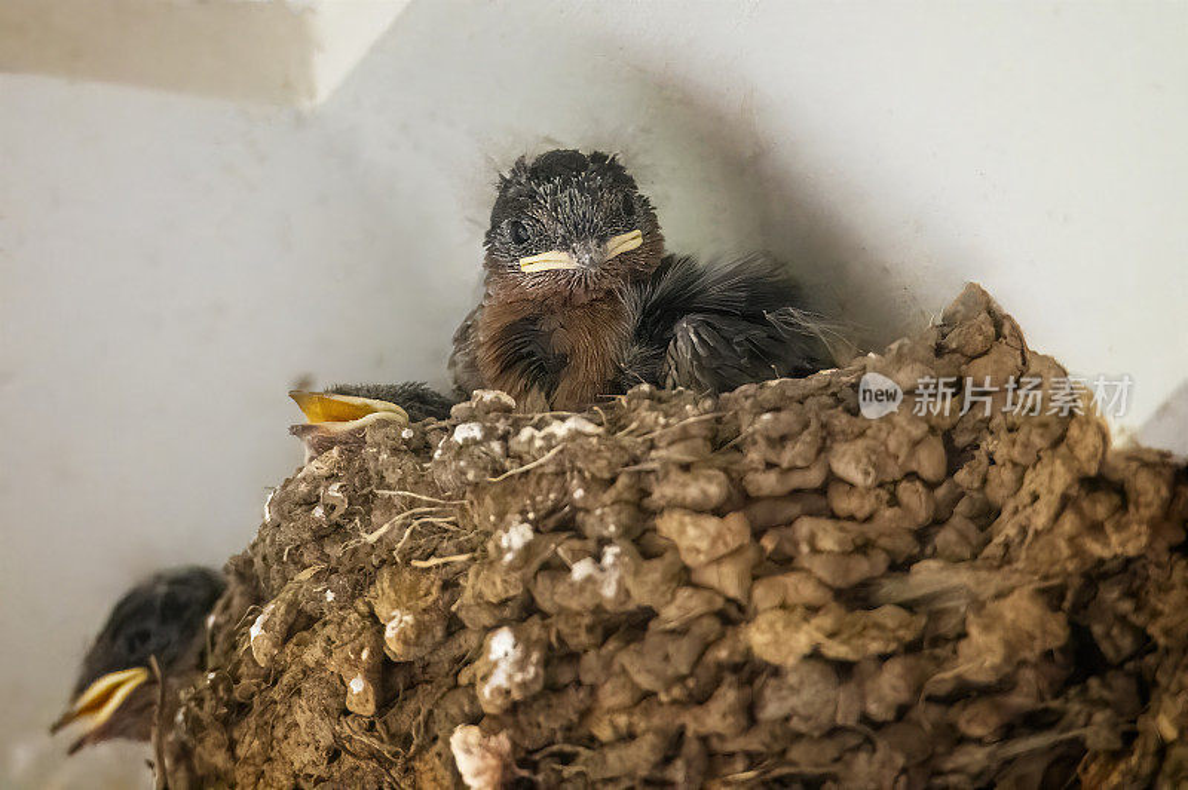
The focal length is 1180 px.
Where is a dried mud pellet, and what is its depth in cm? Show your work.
Location: (703, 535)
Endpoints: (657, 530), (750, 538)
Span in pixels = sqrt((750 - 657)^2 + (538 - 530)^2) = 93 px
True span: about 1.0 cm
Distance from the camera = focal length * true span / span in pixels = 1180 * 1.0 / 93 = 12.7 cm
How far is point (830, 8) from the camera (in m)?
0.153
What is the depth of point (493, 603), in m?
0.134
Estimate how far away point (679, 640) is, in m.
0.124
